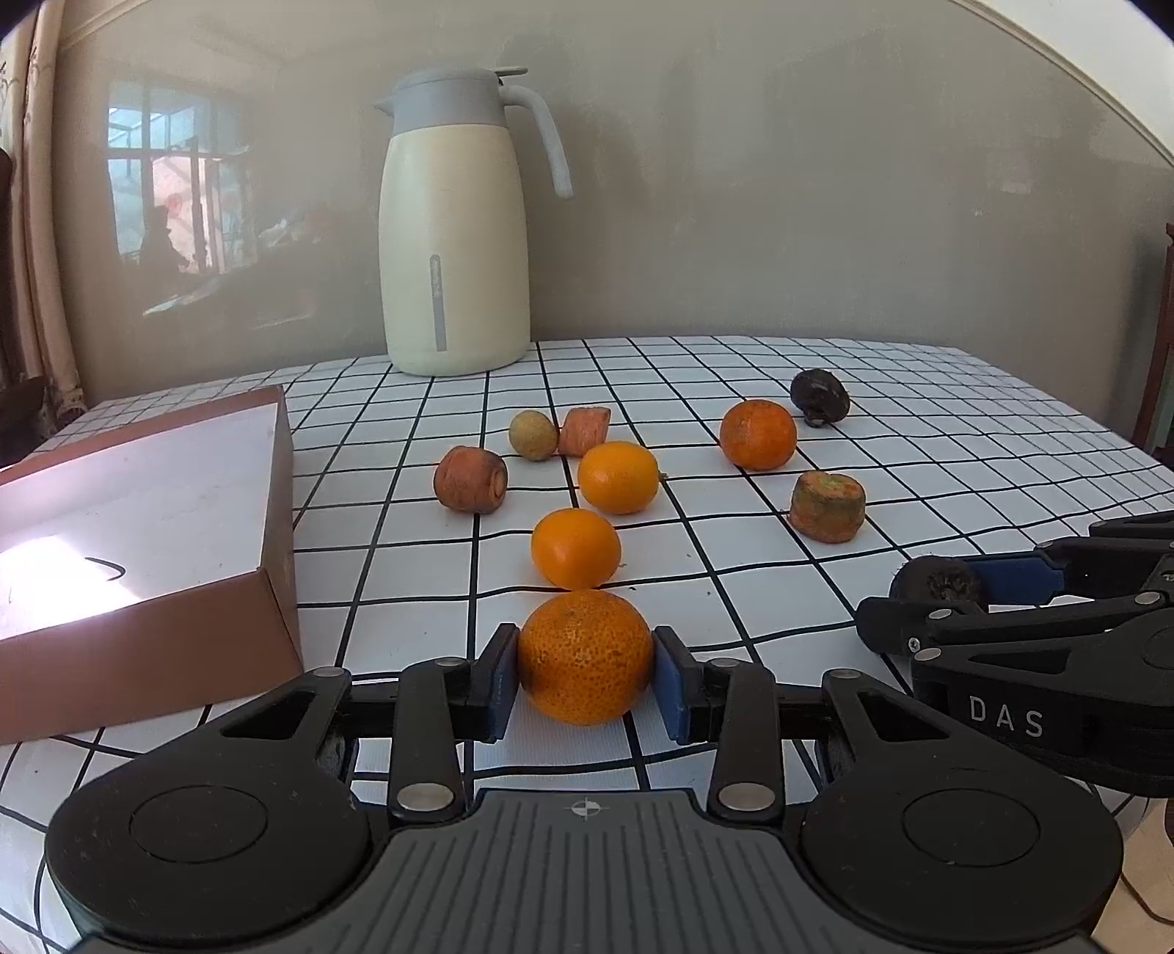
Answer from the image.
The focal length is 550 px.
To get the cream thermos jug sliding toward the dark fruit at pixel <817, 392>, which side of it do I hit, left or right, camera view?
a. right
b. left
b
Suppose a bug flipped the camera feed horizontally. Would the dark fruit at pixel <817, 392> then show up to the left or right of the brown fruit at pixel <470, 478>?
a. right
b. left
b
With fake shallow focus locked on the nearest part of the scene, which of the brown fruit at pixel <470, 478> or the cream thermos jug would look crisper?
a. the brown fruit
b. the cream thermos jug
a
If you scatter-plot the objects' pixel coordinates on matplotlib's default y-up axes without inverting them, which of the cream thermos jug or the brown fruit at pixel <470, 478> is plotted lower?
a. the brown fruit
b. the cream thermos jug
b
